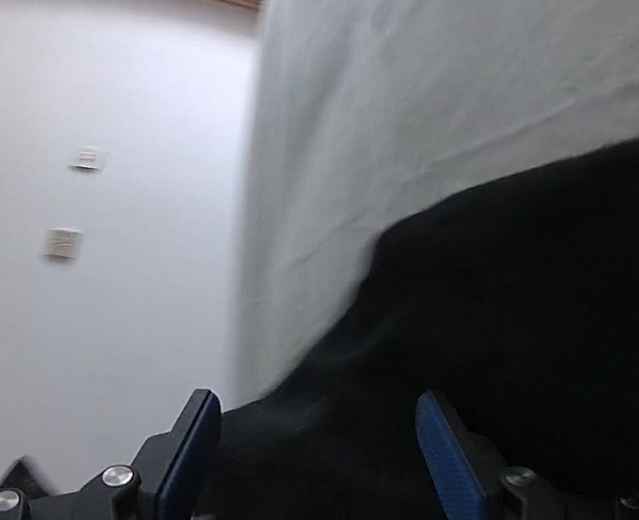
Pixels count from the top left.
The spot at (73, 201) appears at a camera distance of 113.4cm.
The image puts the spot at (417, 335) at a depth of 12.1cm.
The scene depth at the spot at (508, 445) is 8.7cm.
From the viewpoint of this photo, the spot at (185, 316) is 113.6cm away.
